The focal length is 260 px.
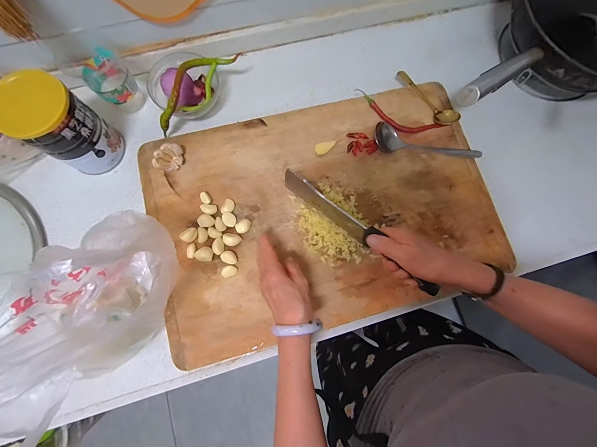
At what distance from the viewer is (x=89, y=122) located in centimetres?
41.2

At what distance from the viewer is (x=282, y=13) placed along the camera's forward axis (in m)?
0.53

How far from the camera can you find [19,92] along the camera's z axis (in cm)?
34.7

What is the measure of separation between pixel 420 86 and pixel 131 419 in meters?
1.51

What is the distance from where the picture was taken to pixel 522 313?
304mm

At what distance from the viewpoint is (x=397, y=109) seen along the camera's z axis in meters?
0.52

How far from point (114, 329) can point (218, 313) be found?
5.95 inches

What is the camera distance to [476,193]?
19.07 inches

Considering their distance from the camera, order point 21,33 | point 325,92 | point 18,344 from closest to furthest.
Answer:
point 18,344, point 21,33, point 325,92

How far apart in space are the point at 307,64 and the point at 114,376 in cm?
67.3

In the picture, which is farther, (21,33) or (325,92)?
(325,92)

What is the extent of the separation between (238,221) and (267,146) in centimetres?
15.1

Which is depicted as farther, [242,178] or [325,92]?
[325,92]

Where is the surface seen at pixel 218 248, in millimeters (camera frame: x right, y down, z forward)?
(-134, 42, 441)

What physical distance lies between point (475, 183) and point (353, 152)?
0.23 meters

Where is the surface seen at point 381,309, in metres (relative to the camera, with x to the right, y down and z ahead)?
(0.139, 0.143, 0.442)

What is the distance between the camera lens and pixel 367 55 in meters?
0.57

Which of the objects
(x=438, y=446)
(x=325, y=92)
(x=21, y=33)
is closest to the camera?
(x=438, y=446)

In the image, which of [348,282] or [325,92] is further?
[325,92]

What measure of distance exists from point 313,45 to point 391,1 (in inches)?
6.97

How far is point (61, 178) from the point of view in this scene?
1.564 ft

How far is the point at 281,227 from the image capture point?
0.47 m

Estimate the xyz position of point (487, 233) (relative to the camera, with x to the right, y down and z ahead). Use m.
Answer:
(0.338, 0.018, 0.472)
